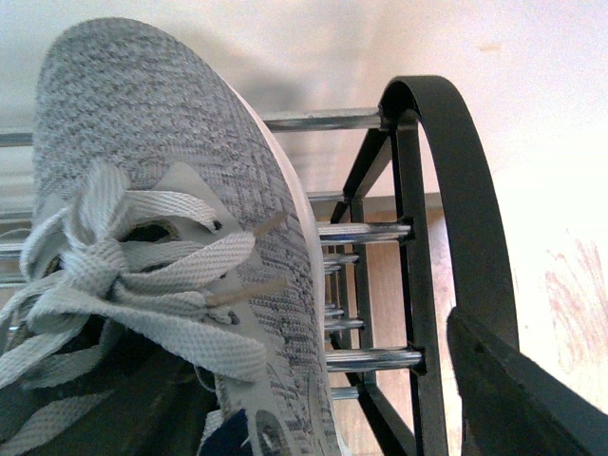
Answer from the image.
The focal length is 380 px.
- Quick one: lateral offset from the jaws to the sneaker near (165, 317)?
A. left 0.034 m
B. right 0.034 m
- A. left 0.034 m
